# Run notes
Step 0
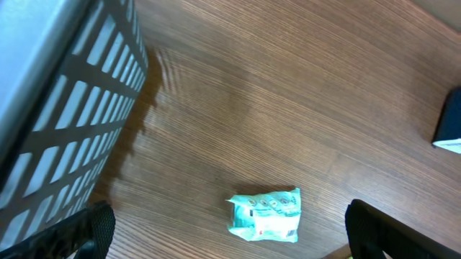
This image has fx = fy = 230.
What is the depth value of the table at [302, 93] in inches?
14.2 inches.
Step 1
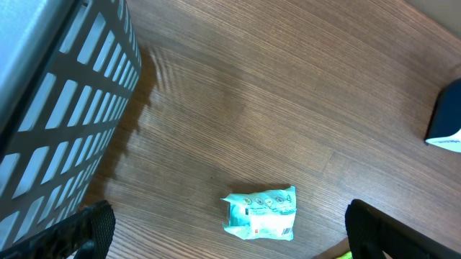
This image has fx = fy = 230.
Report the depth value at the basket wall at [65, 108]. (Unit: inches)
5.0 inches.
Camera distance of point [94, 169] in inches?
11.6 inches.
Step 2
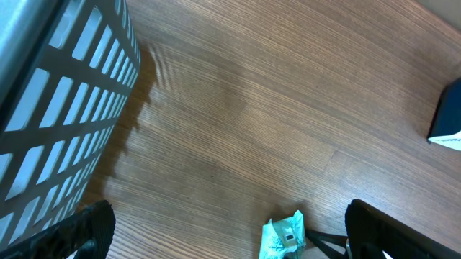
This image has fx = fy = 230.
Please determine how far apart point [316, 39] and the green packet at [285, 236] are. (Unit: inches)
11.6 inches.
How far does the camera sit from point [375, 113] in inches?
14.9 inches.
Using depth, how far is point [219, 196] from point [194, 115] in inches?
4.9 inches.
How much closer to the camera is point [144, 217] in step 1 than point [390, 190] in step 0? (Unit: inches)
2.4 inches.
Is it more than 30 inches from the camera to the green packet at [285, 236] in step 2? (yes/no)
No.
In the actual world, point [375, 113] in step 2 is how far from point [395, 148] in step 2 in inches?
2.8 inches.
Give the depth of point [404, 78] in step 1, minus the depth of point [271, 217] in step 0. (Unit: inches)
3.1 inches.
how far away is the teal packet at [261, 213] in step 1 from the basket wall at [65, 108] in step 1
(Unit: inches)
10.2 inches.
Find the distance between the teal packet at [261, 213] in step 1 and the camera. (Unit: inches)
12.4 inches.
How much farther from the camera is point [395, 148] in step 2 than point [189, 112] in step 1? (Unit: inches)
2.1 inches.
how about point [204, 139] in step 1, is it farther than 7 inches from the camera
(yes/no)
Yes.
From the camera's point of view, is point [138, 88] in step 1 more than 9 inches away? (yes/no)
Yes.
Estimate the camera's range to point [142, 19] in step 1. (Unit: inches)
12.6 inches.
